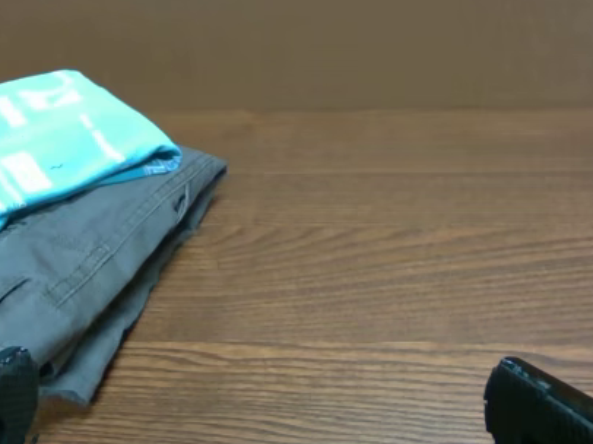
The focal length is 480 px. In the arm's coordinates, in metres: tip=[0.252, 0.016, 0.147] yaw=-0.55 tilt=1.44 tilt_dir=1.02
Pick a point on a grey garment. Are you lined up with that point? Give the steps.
Grey garment: pixel (46, 294)
Going straight down, the gripper lands: below the image
Offset right in the image ≈ -0.114 m
Offset up in the image ≈ 0.115 m
Image right, in the arm's axes = (cos(yaw), sin(yaw)) = (cos(-0.55), sin(-0.55)) = (0.853, -0.523)
Image up, in the arm's axes = (-sin(yaw), cos(yaw)) = (0.523, 0.853)
Move = offset right × image right + offset up × image up = -0.114 × (0.853, -0.523) + 0.115 × (0.523, 0.853) = (-0.037, 0.158) m
New position = tip + move = (0.252, 0.016) + (-0.037, 0.158) = (0.215, 0.174) m
Length of the move = √((-0.037)² + 0.158²) = 0.162 m
Lined up (within 0.02 m)? 0.162 ≥ 0.02, so no
